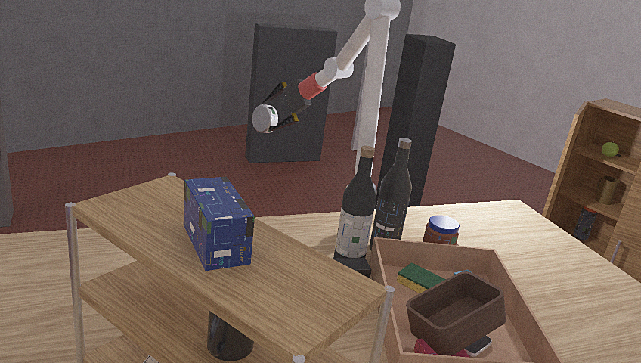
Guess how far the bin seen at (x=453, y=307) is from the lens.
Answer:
112 centimeters
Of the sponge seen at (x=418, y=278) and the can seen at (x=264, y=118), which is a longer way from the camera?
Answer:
The can
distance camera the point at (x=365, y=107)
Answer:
129 centimeters
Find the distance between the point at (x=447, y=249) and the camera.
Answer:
132 centimeters
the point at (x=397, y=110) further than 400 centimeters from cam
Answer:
No
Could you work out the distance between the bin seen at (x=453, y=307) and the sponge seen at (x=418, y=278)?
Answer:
14 centimeters
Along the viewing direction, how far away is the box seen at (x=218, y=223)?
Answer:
67 centimeters
